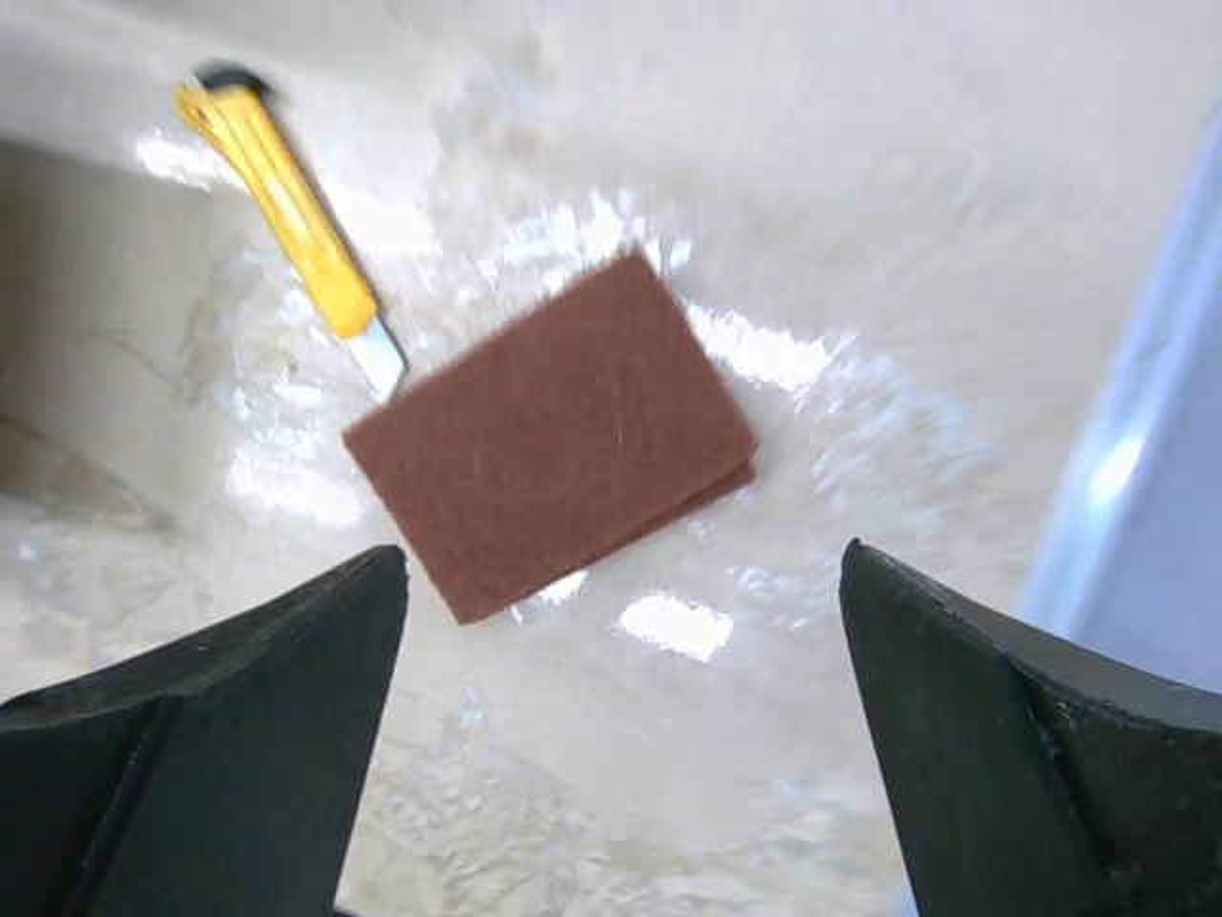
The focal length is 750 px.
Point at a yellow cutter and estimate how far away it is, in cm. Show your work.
Pixel: (226, 113)
Opposite edges: (201, 68), (404, 358)
Span in pixels = sqrt((404 - 201)^2 + (358 - 68)^2) = 354 px
True span ≈ 15.5 cm
Depth = focal length * true span / span in pixels = 750 * 15.5 / 354 = 32.8 cm
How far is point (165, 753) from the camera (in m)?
0.072
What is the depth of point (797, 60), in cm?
32.2
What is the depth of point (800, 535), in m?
0.342
